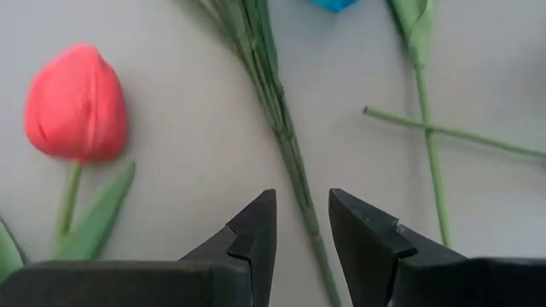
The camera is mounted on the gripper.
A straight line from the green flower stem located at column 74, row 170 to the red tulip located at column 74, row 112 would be 2.8 cm long.
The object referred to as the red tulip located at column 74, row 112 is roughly 4.4 cm long.
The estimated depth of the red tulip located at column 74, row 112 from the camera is 10.0 cm.
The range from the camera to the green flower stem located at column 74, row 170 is 11.4 cm.
